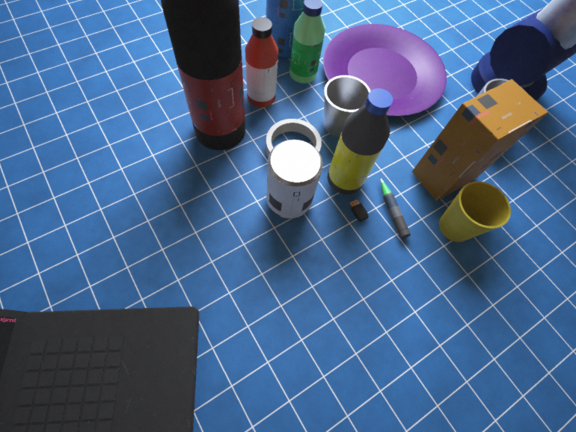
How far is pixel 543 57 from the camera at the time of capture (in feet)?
1.885

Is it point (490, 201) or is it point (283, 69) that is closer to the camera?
point (490, 201)

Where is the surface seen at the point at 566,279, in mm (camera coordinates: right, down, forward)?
(429, 98, 543)

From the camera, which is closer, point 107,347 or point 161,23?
point 107,347

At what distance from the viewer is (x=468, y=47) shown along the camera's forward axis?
2.461ft

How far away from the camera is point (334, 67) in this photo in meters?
0.678

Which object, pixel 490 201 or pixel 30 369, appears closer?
pixel 30 369

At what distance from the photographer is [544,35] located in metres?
0.558

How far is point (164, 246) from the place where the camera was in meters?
0.516

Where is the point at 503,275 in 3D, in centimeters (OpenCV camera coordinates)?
(33.0, 9.1, 53.8)

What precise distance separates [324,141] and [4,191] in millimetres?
516

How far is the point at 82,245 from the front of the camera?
1.664ft

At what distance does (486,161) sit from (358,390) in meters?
0.374

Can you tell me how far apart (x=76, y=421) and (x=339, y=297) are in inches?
14.09

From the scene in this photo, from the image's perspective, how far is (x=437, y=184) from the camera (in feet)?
1.846

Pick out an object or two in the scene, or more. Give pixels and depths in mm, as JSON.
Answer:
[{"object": "cup", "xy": [343, 98], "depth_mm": 615}, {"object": "box", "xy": [477, 137], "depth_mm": 458}, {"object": "bottle", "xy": [261, 64], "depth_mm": 552}]

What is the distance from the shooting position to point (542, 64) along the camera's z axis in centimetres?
58.1

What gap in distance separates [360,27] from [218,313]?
2.057ft
